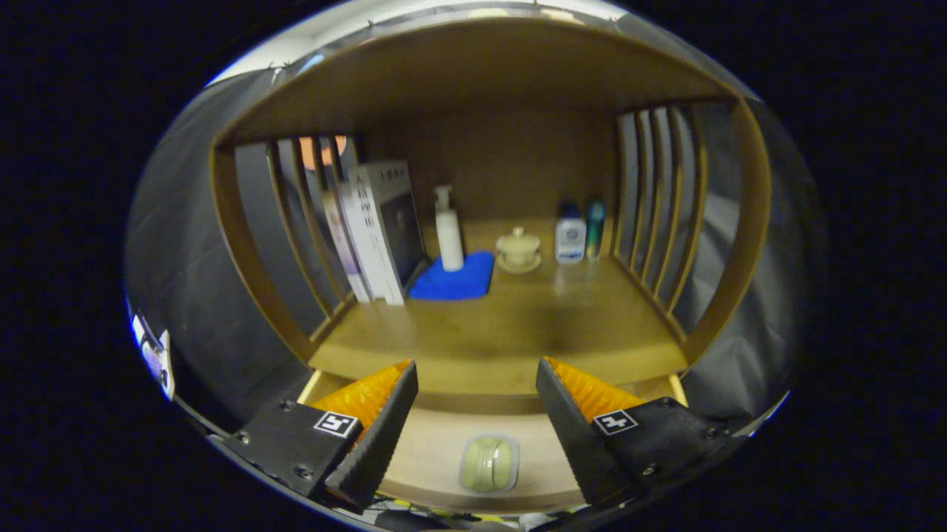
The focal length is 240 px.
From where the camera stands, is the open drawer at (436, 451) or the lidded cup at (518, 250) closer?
the open drawer
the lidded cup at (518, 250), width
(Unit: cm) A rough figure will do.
about 9 cm
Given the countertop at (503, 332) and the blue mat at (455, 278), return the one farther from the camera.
the blue mat
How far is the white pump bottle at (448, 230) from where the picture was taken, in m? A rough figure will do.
about 0.46 m
